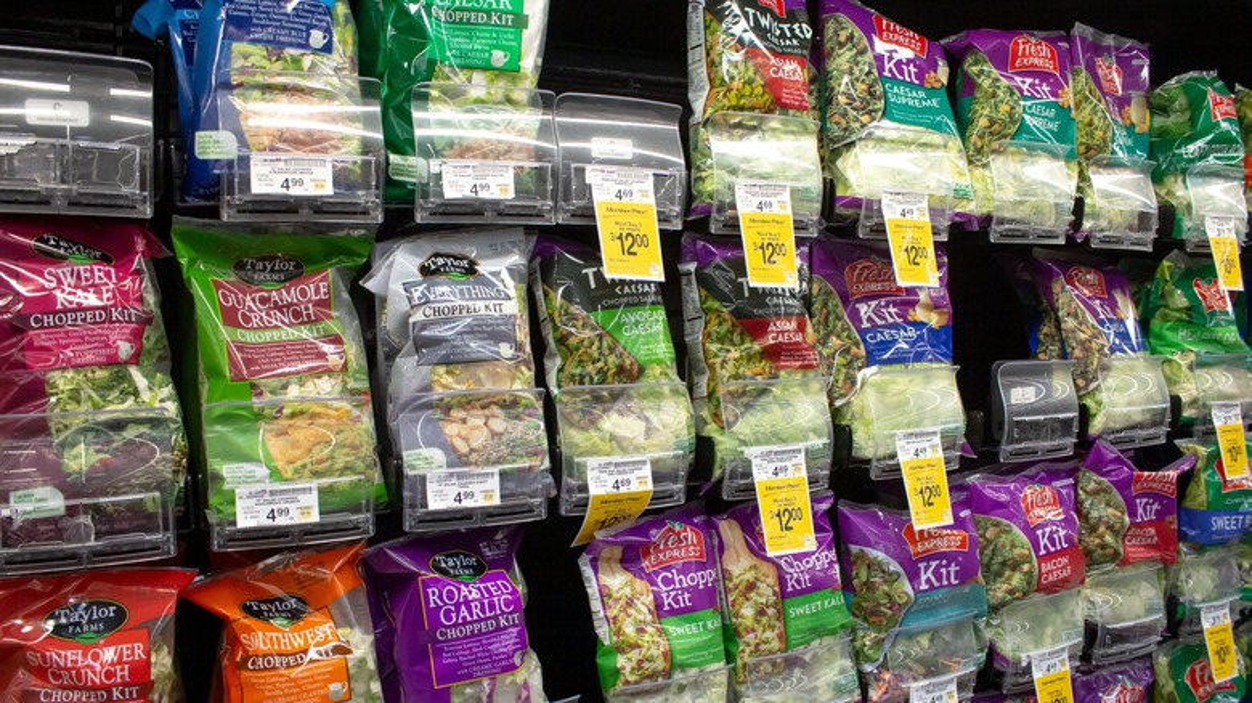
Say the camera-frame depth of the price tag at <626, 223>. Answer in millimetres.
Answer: 1514 millimetres
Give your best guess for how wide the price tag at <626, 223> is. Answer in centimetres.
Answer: 6.2 centimetres
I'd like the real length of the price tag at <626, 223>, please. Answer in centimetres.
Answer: 12.1 centimetres
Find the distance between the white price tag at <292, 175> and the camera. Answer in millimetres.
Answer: 1371 millimetres
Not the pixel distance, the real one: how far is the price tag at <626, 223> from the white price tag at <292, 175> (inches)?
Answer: 13.7 inches
